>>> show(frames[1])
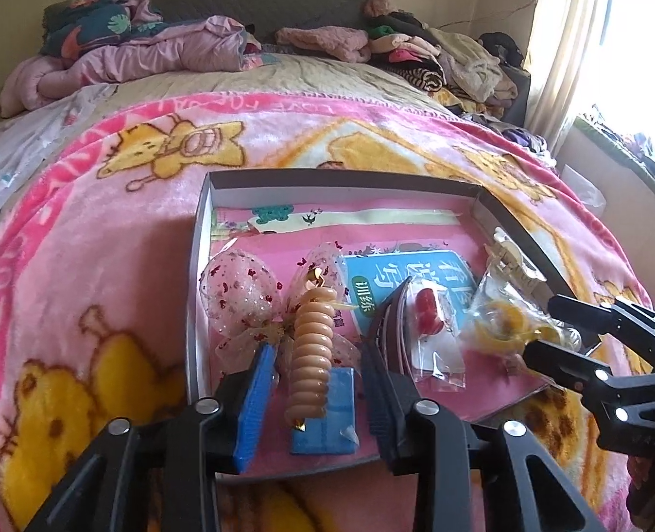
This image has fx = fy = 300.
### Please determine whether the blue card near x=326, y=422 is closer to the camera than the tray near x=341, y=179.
Yes.

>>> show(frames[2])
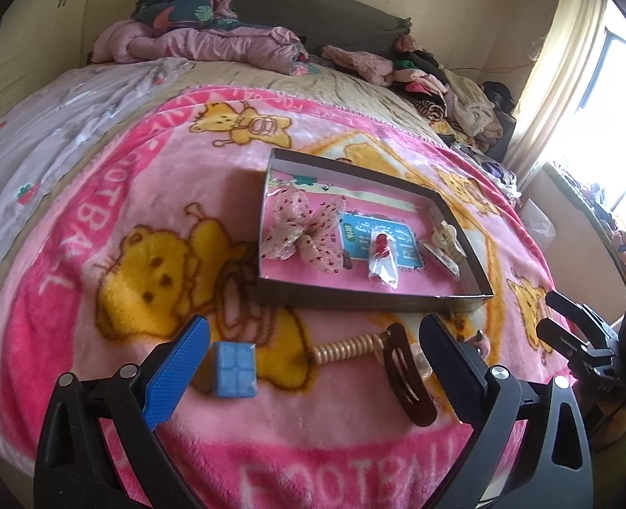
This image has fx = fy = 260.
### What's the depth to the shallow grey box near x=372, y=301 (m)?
~0.239 m.

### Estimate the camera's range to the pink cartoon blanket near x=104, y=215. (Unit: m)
~0.233 m.

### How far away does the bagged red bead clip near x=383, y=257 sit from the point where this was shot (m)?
~0.293 m.

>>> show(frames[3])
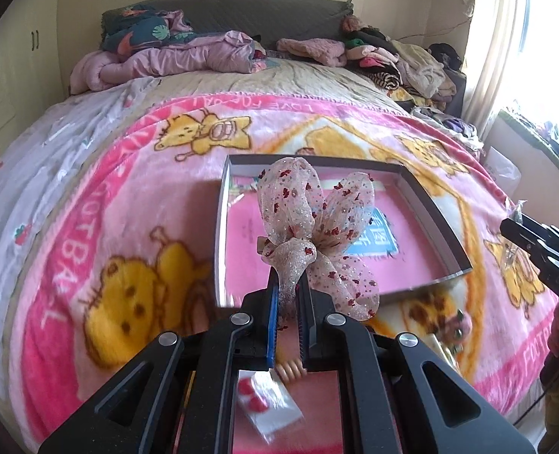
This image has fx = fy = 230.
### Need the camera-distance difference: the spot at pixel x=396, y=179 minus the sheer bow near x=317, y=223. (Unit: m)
~0.240 m.

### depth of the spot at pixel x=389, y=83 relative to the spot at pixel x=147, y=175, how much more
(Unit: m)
~0.908 m.

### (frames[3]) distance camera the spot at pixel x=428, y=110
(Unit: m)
~1.258 m.

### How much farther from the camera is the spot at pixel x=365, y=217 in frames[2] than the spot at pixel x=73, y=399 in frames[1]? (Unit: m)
0.245 m.

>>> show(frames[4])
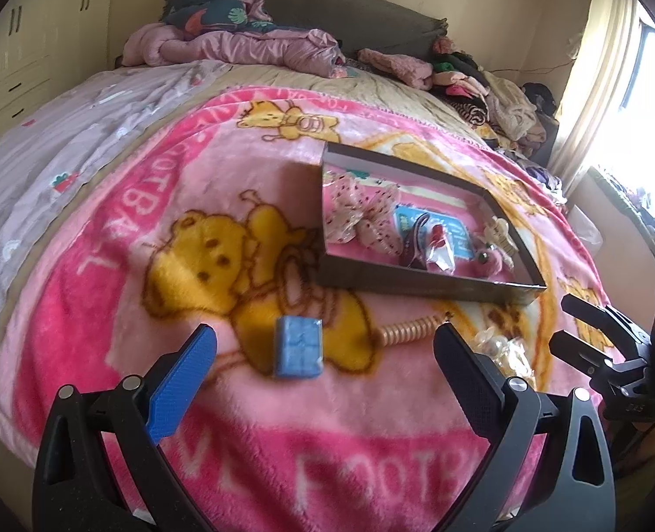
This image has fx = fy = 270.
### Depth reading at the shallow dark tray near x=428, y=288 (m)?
~0.244 m.

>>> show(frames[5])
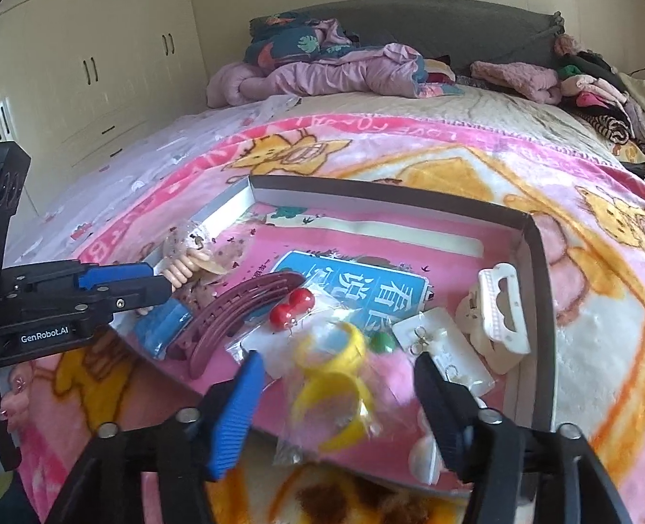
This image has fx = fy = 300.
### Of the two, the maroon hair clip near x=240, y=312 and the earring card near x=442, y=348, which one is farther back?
The maroon hair clip.

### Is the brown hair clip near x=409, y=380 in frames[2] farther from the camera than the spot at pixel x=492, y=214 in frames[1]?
No.

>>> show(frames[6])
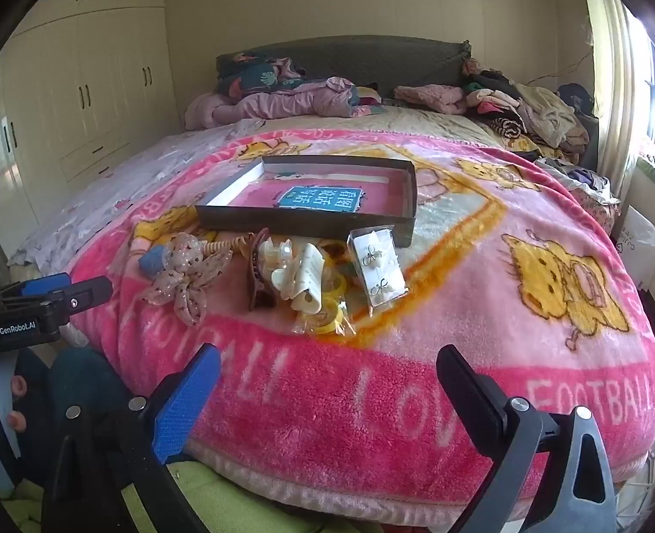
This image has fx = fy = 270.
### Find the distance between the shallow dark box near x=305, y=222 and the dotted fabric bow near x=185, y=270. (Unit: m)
~0.151 m.

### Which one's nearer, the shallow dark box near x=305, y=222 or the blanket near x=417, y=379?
The blanket.

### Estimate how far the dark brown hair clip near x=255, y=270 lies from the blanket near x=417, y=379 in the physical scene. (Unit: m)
~0.179 m.

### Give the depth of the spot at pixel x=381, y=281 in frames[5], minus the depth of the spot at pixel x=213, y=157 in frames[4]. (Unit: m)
-0.116 m.

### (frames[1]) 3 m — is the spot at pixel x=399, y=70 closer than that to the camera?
Yes.

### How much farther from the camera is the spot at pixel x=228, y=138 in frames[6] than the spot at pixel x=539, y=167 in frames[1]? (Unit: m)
0.427 m.

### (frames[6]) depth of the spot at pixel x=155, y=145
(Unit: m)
~1.250 m.

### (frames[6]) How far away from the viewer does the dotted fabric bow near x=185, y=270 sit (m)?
~0.264 m.

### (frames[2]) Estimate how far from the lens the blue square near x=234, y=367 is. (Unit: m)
~0.167 m.

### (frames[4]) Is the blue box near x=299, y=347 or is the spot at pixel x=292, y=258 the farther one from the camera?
The spot at pixel x=292, y=258.

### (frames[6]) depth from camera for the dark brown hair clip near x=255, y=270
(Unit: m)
~0.258 m.

